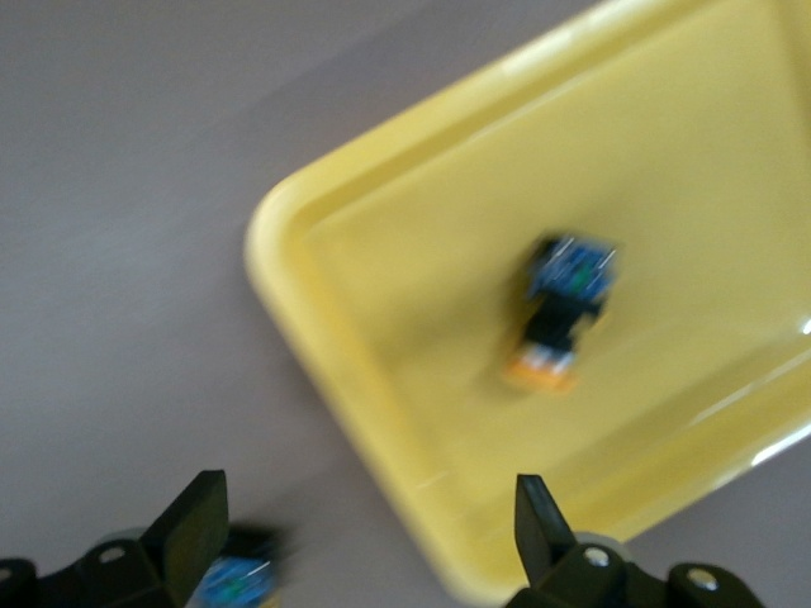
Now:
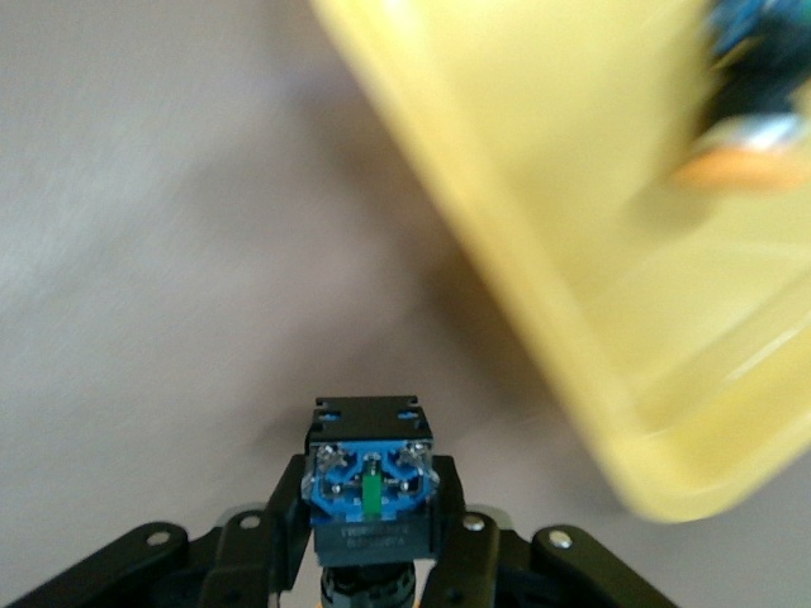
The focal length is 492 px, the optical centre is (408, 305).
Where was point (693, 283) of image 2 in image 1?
[522, 437]
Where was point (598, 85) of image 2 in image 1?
[451, 308]
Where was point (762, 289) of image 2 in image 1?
[578, 445]
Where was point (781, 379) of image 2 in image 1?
[586, 512]
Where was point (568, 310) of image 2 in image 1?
[425, 449]
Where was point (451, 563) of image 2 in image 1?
on the gripper
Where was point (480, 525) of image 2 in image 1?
on the gripper
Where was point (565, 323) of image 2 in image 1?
[421, 458]
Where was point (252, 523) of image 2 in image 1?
on the gripper
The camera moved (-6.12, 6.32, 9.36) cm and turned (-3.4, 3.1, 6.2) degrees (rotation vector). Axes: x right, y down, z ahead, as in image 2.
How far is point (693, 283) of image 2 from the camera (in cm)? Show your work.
Match in image 1: (522, 437)
Lens distortion: small
Without the rotation = (522, 437) rotated by (3.4, -3.1, -6.2) degrees = (505, 394)
Parallax in x = 505 − 693 = -188 px
Pixels from centre = 505 − 408 = 97 px
Depth = (focal length × move right − pixels from centre × move ahead) / parallax = (492 × (-6.12) − 97 × 9.36) / (-188) = (-3011.04 − 907.92) / (-188) = -3918.96 / (-188) = 20.8 cm
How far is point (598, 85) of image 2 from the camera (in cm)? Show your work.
Match in image 1: (451, 308)
Lens distortion: small
Without the rotation = (451, 308) rotated by (3.4, -3.1, -6.2) degrees = (423, 276)
Parallax in y = 276 − 85 = 191 px
Pixels from centre = 276 − 305 = -29 px
Depth = (focal length × move down − pixels from centre × move ahead) / parallax = (492 × 6.32 − (-29) × 9.36) / 191 = (3109.44 − (-271.44)) / 191 = 3380.88 / 191 = 17.7 cm
